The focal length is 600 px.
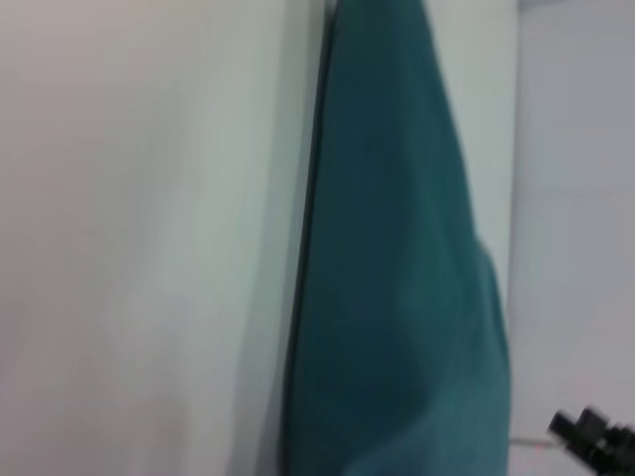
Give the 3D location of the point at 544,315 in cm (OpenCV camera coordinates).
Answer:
(32.6, 10.3, 85.2)

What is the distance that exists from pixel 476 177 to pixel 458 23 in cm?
16.0

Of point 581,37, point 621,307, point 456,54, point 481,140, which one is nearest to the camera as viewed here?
point 456,54

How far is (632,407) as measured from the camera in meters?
0.76

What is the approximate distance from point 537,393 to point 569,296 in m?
0.14

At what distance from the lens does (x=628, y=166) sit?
88.2cm

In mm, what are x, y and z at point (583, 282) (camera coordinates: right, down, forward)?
(378, 55, 846)

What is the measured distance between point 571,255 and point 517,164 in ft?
0.58

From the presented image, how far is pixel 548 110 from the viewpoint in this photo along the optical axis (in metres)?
0.98

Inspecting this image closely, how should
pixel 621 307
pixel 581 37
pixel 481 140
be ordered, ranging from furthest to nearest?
pixel 581 37
pixel 621 307
pixel 481 140

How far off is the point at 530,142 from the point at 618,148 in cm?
12.8

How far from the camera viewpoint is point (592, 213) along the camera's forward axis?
87.8 centimetres

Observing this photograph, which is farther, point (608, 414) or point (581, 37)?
point (581, 37)

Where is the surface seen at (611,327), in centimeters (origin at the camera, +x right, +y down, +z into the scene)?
(39.6, 11.3, 80.5)

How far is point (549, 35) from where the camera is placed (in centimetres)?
102.6

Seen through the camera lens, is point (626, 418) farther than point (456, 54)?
Yes

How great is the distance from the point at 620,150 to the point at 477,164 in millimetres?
374

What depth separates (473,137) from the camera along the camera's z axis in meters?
0.62

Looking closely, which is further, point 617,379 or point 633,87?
point 633,87

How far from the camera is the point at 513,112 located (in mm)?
954

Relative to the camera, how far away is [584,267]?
85.4cm

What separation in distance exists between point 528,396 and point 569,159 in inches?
14.41

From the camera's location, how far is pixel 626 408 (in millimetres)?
759
